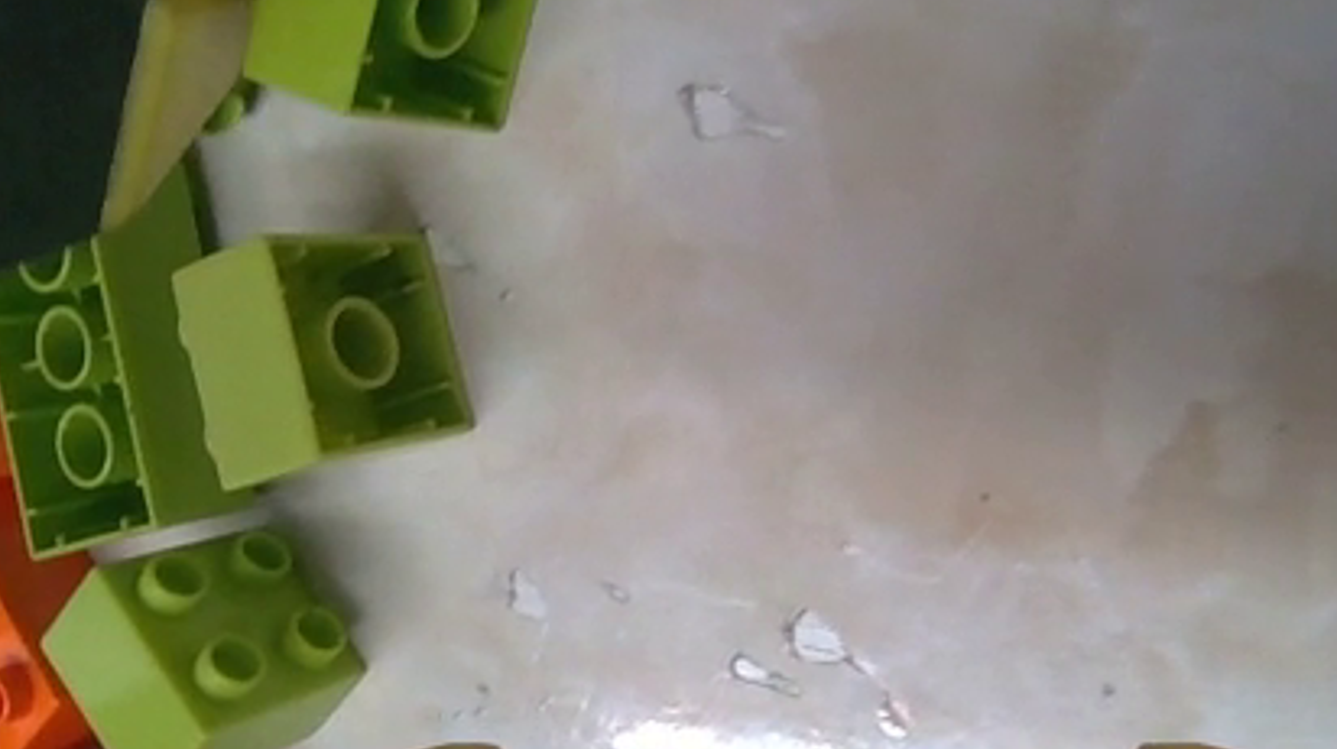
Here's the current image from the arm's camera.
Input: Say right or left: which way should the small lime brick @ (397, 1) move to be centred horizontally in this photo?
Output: right
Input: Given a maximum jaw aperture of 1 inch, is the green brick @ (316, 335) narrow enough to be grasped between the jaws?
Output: no
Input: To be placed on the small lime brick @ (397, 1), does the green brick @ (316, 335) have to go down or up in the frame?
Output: up
